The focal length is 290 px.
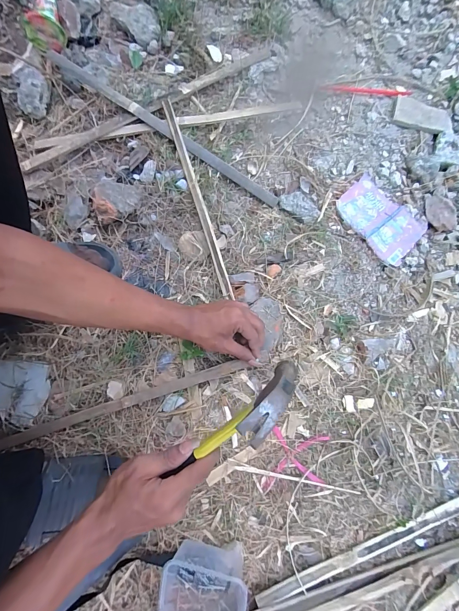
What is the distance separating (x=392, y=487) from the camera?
433mm

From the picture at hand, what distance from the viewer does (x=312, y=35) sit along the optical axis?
1.990ft

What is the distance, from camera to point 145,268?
50.9 centimetres

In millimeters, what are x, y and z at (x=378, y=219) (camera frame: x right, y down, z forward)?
(269, -156, 527)

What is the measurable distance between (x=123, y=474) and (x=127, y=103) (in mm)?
608

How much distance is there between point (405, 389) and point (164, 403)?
1.258 feet

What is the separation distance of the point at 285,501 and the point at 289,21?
88.7cm

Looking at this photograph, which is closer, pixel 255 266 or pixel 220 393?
pixel 220 393

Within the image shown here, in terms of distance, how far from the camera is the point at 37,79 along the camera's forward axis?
567 millimetres

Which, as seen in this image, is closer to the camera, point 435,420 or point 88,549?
point 88,549

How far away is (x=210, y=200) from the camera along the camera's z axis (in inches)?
20.51

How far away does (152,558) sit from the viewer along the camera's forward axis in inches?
16.08

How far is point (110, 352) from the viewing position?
1.545ft

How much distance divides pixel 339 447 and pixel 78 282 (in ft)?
1.38

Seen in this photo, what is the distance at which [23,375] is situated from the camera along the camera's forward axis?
46.3 cm

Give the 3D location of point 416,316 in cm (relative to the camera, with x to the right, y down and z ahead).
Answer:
(32.2, 1.9, 50.2)

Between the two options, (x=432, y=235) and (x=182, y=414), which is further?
(x=432, y=235)

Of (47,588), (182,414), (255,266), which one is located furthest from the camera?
(255,266)

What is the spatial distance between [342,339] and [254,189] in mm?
310

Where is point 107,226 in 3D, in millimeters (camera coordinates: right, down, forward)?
(-226, -145, 540)

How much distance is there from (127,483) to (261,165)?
0.54 metres

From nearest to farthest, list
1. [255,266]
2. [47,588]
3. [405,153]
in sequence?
1. [47,588]
2. [255,266]
3. [405,153]

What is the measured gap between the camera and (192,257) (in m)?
0.51
